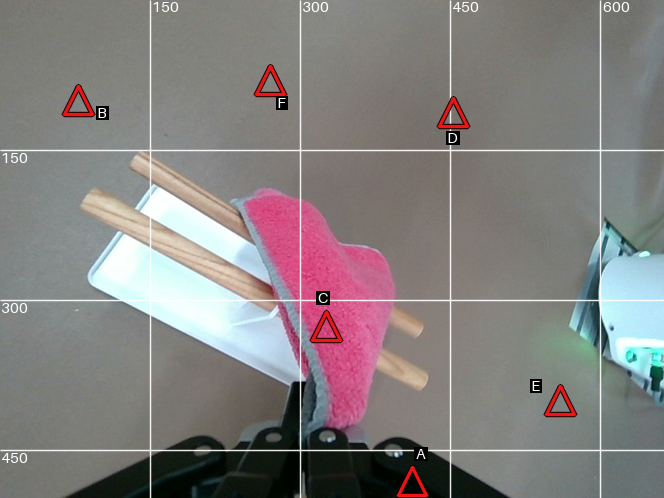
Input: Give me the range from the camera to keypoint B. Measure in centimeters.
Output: about 33.5 cm
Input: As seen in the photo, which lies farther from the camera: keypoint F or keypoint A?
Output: keypoint F
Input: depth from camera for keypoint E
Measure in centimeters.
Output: about 50.1 cm
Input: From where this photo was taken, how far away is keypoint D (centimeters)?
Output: about 51.2 cm
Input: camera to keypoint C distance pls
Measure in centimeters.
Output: about 15.3 cm
